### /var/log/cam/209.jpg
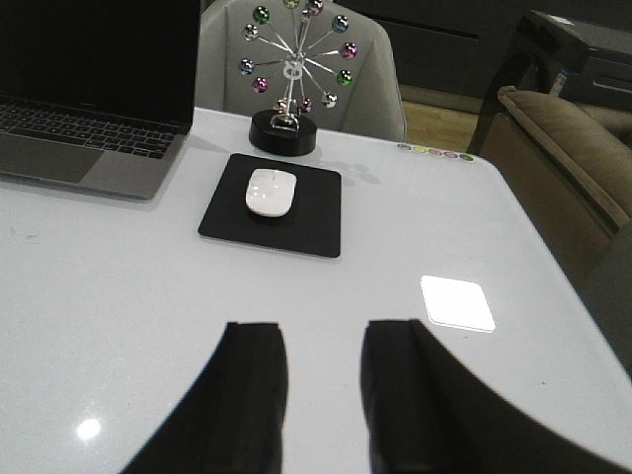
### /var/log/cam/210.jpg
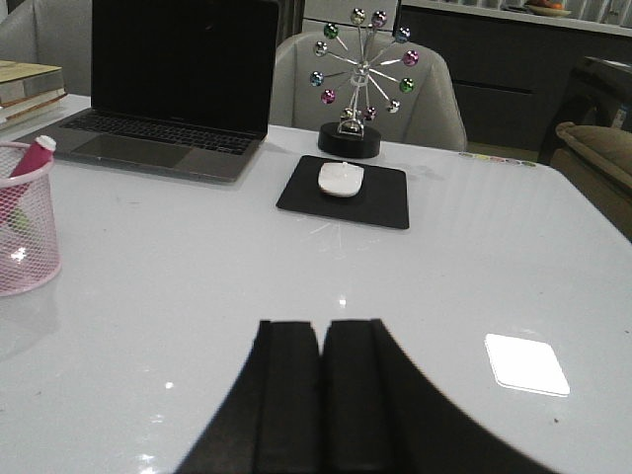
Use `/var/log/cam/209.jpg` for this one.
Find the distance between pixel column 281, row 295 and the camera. 0.488 metres
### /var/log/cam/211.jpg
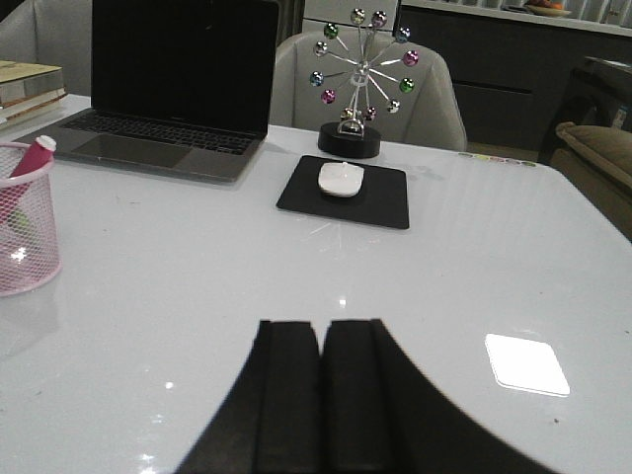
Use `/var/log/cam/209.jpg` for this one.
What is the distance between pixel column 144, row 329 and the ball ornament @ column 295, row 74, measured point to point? 0.422 metres
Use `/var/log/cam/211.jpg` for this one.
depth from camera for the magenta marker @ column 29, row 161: 0.378 metres
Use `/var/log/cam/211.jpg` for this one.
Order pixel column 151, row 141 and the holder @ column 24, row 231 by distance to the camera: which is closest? the holder @ column 24, row 231
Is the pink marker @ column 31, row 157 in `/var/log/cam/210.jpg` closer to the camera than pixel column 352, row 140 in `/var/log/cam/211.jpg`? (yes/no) yes
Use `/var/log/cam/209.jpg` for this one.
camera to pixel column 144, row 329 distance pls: 0.424 metres
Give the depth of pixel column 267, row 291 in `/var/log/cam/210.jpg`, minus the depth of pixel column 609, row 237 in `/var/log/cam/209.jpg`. -0.611 metres
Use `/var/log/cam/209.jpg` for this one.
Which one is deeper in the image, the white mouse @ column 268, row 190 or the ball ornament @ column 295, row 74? the ball ornament
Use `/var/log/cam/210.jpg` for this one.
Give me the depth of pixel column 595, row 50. 3.195 metres
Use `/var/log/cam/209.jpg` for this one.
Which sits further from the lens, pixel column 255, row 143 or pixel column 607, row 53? pixel column 607, row 53
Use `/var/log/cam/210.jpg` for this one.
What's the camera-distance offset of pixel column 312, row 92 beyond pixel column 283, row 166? 0.332 metres
